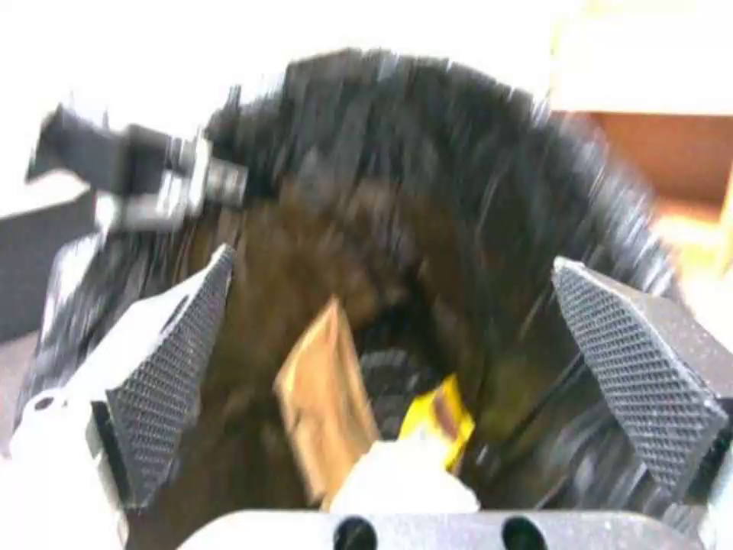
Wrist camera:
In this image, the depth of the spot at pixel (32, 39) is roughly 383 millimeters.
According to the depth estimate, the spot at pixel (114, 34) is 421 millimeters from the camera.
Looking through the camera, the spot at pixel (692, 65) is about 704 millimeters away.
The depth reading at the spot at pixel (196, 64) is 469 millimeters.
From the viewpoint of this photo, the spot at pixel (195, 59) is 469 millimeters away.
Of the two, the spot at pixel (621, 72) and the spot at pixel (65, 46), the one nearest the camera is the spot at pixel (65, 46).
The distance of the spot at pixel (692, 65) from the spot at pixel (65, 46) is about 1003 millimeters.
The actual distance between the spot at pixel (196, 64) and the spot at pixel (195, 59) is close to 5 millimeters.
